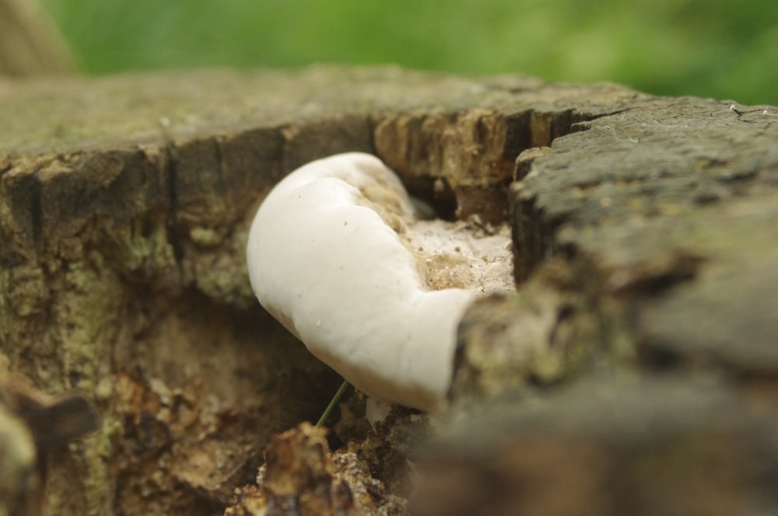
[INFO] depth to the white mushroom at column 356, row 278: 10.8 inches
